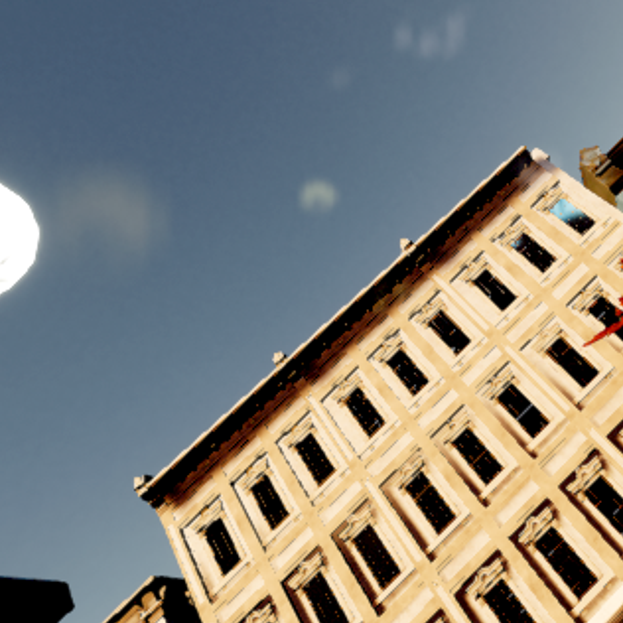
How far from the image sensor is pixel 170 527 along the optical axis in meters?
19.6

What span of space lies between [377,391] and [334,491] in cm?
276

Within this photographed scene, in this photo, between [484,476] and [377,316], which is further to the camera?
[377,316]

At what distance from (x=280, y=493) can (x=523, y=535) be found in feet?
21.6

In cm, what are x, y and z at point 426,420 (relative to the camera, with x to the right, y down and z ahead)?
(316, 279, 1731)

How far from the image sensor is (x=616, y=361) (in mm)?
15439

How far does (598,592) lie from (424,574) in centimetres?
388

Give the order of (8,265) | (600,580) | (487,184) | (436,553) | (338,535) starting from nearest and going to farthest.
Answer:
(8,265) → (600,580) → (436,553) → (338,535) → (487,184)

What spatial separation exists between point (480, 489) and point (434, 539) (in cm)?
156

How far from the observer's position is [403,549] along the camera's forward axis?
16569 mm

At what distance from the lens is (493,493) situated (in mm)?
15975

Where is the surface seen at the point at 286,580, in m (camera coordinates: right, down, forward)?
(-0.40, 6.49, 17.69)

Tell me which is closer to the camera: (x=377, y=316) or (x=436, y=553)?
(x=436, y=553)

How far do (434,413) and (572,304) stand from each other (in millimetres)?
4739

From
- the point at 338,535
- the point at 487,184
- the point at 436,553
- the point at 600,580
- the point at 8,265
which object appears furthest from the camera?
the point at 487,184

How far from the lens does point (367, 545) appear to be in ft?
55.9

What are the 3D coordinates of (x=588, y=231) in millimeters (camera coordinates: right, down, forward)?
(7992, -2235, 17108)

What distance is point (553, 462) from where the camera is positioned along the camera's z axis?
50.6ft

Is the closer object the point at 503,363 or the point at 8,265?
the point at 8,265

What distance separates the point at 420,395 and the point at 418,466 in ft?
5.92

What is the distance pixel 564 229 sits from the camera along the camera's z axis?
1756 cm

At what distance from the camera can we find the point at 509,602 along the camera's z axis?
15028 millimetres

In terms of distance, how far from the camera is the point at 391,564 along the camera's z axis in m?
16.6
